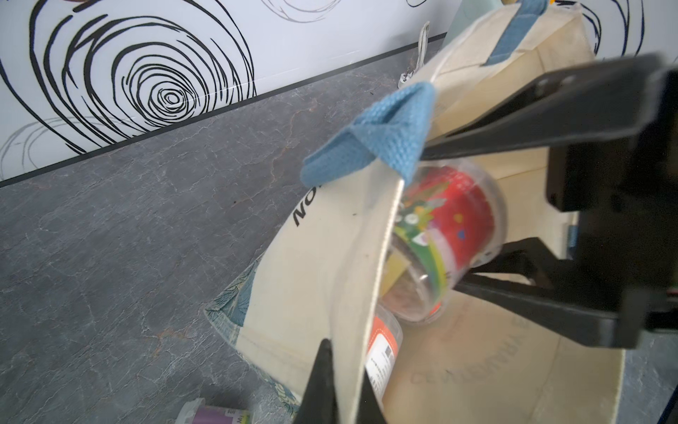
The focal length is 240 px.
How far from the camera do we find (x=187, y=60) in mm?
382

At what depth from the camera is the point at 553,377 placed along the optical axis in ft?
0.56

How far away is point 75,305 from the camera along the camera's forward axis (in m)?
0.28

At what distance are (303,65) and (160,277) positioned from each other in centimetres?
44.1

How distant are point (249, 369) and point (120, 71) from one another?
16.94 inches

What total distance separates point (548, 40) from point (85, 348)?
50.4cm

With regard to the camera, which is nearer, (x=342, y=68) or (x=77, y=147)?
(x=77, y=147)

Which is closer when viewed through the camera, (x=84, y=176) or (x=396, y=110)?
(x=396, y=110)

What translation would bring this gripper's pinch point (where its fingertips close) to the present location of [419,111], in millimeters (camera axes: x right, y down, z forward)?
(27, -82, -18)

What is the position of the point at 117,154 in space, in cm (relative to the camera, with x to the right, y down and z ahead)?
(-34.4, -8.7, 37.0)

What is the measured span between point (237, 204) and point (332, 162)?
0.996ft

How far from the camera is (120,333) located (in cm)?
27.7

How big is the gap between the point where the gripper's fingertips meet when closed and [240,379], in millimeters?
244

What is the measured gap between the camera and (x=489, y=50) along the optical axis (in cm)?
14.6

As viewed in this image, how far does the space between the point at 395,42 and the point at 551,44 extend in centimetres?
50.8

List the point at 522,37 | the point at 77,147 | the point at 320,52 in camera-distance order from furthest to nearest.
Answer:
the point at 320,52
the point at 77,147
the point at 522,37

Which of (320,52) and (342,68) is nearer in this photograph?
(320,52)

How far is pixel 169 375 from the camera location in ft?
0.87

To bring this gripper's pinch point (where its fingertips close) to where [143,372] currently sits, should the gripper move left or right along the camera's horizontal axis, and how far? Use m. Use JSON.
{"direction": "left", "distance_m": 0.216}

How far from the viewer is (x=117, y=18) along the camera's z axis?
0.31 metres

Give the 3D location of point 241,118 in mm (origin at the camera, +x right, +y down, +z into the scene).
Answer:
(-172, -160, 426)

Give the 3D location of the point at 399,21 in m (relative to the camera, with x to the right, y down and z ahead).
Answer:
(0.143, -0.412, 0.540)

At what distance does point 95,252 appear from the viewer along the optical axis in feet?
1.02

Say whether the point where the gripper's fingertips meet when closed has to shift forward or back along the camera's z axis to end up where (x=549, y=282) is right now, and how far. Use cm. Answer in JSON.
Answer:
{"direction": "forward", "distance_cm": 2.9}

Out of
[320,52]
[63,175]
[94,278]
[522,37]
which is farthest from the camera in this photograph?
[320,52]

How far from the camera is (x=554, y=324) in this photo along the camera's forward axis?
11.5cm

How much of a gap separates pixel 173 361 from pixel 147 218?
18.5 centimetres
